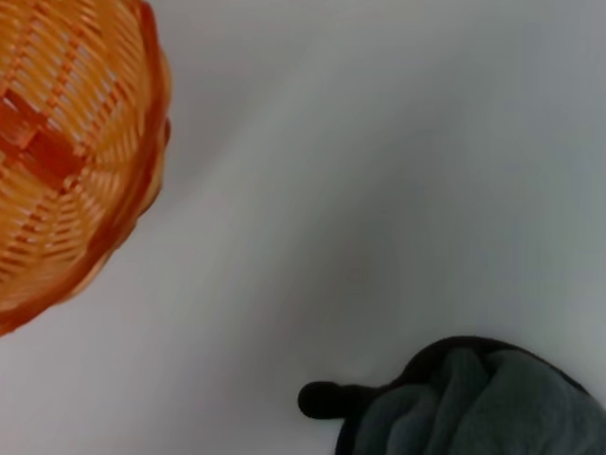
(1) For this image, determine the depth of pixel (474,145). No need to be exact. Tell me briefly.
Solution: In this image, the depth of pixel (474,145) is roughly 26 cm.
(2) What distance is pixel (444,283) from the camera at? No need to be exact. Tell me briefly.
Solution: Pixel (444,283) is at a depth of 26 cm.
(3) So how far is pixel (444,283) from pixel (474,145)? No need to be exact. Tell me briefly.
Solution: distance from pixel (444,283) to pixel (474,145) is roughly 5 cm
